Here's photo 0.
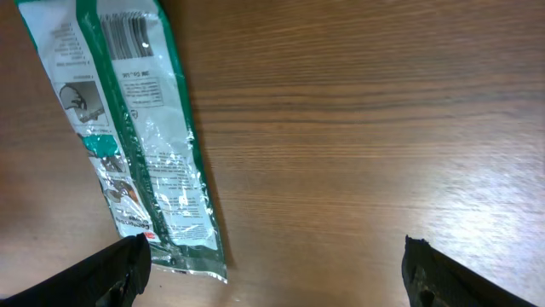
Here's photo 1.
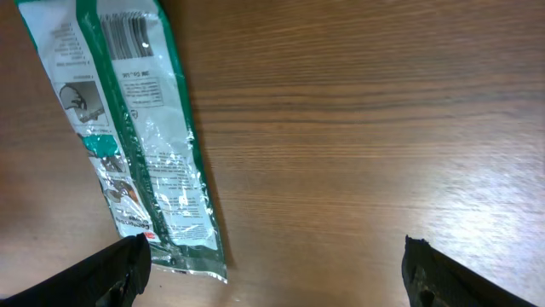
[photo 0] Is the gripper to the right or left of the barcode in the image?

Right.

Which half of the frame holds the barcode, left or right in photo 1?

Left.

